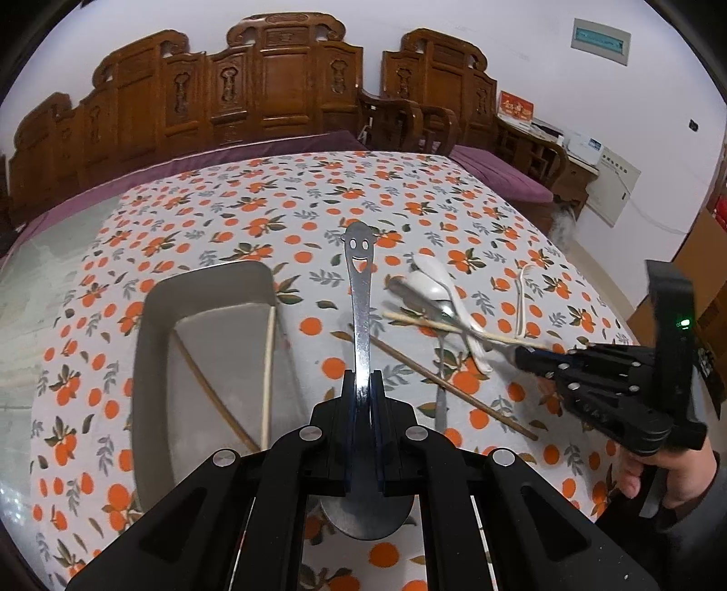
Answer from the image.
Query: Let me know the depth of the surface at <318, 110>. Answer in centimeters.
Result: 98.7 centimeters.
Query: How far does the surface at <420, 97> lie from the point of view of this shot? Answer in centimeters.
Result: 106.9 centimeters.
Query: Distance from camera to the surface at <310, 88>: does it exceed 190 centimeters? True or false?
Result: False.
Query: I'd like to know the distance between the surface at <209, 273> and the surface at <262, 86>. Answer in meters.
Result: 1.144 meters.
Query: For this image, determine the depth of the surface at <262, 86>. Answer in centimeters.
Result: 84.8 centimeters.
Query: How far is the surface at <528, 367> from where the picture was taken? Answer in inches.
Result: 7.6 inches.
